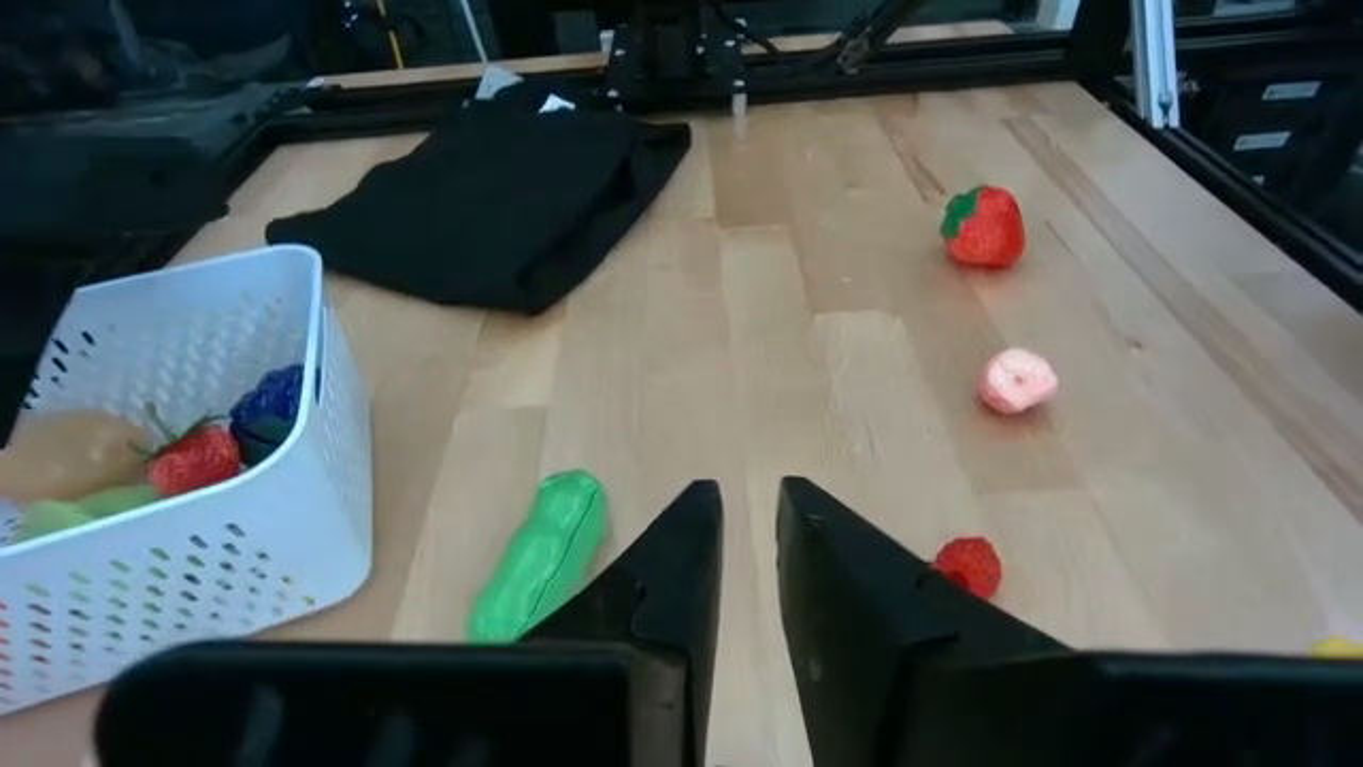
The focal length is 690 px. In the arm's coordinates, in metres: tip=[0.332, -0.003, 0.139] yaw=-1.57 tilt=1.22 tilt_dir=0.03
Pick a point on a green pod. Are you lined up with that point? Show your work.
Green pod: at (539, 557)
Going straight down, the gripper lands: below the picture
Gap right in the picture ≈ -0.073 m
Gap up in the picture ≈ 0.079 m
Picture right, in the arm's axes = (cos(yaw), sin(yaw)) = (cos(-1.57), sin(-1.57)) = (0.001, -1.000)
Picture up, in the arm's axes = (-sin(yaw), cos(yaw)) = (1.000, 0.001)
Move = gap right * picture right + gap up * picture up = -0.073 * (0.001, -1.000) + 0.079 * (1.000, 0.001) = (0.079, 0.073) m
Goal = tip + move = (0.332, -0.003) + (0.079, 0.073) = (0.411, 0.070) m
Distance to move = sqrt(0.079^2 + 0.073^2) = 0.108 m
Lined up (within 0.02 m)? 0.108 >= 0.02, so no
